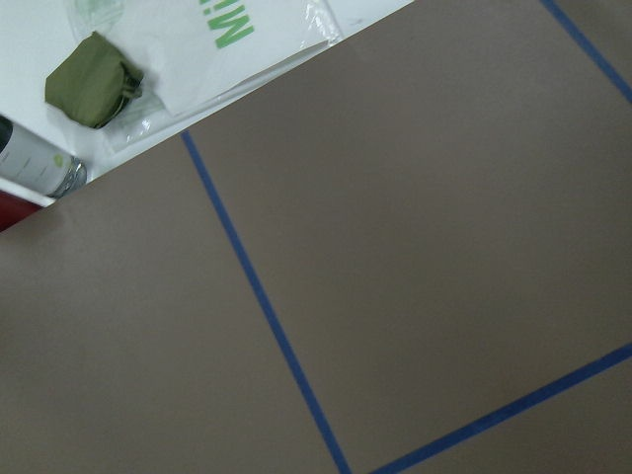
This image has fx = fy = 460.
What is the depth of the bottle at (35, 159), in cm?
56.5
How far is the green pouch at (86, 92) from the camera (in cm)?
61.7
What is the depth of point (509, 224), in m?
0.421
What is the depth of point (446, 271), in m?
0.421
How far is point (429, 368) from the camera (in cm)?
40.5
